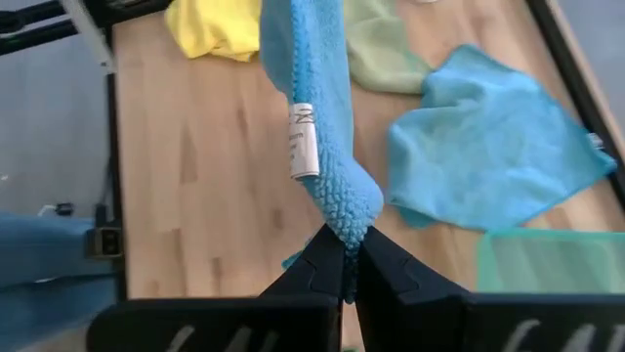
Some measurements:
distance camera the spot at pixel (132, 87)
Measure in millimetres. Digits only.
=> 564
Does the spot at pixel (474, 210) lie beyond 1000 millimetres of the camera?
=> no
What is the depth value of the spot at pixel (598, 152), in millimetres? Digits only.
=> 444
